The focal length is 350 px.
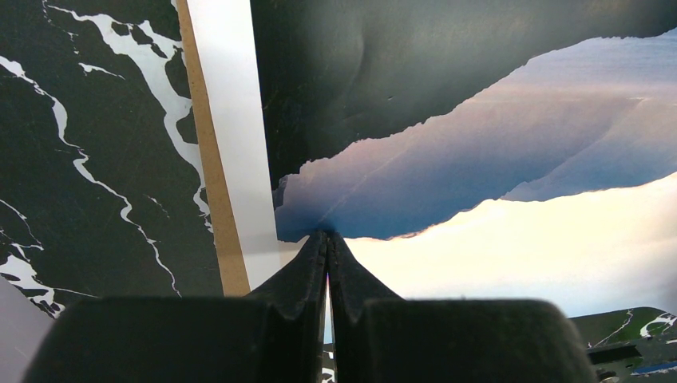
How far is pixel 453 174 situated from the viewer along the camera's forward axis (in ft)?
0.459

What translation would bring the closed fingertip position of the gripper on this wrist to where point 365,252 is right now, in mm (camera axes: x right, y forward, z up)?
(18, 13, -9)

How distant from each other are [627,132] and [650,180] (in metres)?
0.039

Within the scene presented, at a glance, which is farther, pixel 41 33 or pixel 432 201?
pixel 432 201

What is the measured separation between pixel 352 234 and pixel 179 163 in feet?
0.251

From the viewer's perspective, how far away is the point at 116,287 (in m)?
0.158

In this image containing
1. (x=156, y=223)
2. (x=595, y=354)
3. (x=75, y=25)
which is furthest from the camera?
(x=595, y=354)

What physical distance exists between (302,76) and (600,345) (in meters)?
0.318

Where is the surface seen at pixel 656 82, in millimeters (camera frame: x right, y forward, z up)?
(120, 127, 42)

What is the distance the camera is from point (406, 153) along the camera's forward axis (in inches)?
5.17

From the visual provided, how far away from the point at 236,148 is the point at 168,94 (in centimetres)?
2.7

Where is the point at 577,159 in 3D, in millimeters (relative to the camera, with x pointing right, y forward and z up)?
(103, 144, 15)

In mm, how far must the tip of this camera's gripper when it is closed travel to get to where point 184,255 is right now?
64

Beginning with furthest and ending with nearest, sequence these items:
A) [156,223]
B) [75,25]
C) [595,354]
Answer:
[595,354], [156,223], [75,25]

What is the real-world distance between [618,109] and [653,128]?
2.4 cm

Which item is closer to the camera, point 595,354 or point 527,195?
point 527,195

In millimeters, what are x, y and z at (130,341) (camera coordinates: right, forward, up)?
(-18, 30, -13)

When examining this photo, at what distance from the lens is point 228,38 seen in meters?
0.100

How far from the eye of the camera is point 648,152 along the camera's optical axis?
0.147m

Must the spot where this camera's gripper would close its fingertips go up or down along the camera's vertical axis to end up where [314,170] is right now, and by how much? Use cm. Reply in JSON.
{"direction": "up", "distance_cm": 2.7}

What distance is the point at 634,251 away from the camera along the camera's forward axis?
19.2 cm

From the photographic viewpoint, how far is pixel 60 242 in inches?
5.45

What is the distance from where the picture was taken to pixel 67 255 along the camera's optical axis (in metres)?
0.143

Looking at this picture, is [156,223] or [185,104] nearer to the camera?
[185,104]

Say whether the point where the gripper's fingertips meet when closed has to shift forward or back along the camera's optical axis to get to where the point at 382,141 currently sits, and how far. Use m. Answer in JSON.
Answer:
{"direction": "back", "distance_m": 0.022}

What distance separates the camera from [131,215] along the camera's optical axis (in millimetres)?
135

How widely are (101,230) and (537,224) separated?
19.5 cm
